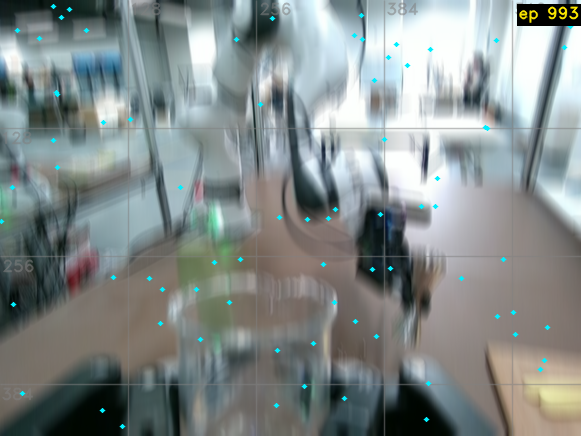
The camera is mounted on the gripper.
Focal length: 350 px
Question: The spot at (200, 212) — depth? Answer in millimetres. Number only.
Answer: 1062

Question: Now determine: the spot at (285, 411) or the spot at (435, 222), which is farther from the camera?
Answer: spot at (435, 222)

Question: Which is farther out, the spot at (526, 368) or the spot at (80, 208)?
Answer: spot at (80, 208)

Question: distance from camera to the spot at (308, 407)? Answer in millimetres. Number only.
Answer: 111

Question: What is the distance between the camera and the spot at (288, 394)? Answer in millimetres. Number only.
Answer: 109

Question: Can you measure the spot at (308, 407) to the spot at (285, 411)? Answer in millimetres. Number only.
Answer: 8

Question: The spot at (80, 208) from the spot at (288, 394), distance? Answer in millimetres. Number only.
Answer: 1653

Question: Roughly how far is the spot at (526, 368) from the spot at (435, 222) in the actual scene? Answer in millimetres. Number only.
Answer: 608

